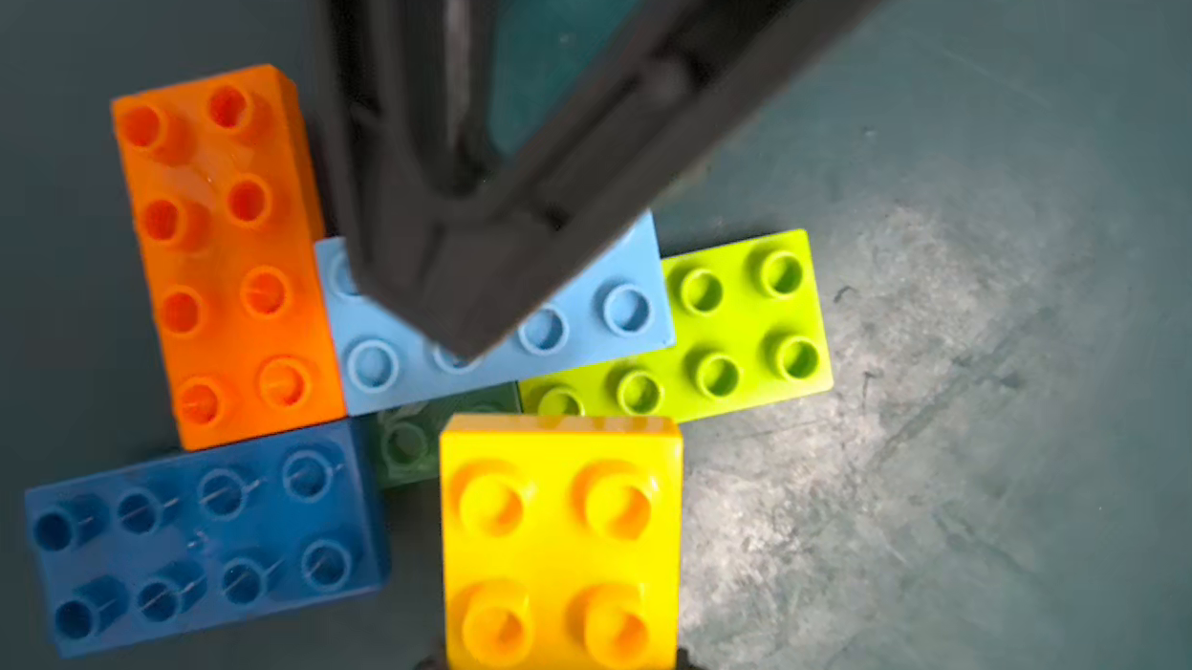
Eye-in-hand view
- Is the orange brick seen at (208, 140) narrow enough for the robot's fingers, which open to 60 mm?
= Yes
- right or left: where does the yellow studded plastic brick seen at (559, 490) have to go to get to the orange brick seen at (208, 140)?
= left
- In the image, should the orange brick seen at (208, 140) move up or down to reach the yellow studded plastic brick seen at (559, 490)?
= down
